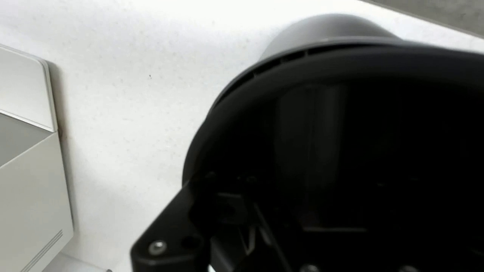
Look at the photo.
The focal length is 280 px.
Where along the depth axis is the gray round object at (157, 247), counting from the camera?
Roughly 8.7 cm.
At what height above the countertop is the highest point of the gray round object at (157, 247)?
Roughly 22.4 cm.
